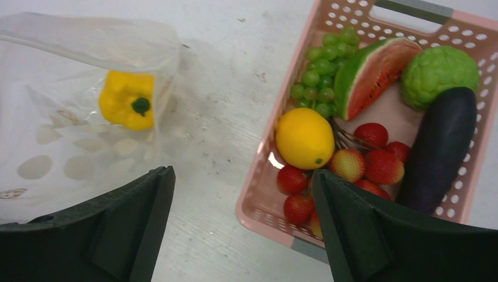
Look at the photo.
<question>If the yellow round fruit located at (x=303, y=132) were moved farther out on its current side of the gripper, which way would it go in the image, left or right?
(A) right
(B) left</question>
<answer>(A)</answer>
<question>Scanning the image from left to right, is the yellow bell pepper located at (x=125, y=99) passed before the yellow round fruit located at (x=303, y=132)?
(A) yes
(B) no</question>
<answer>(A)</answer>
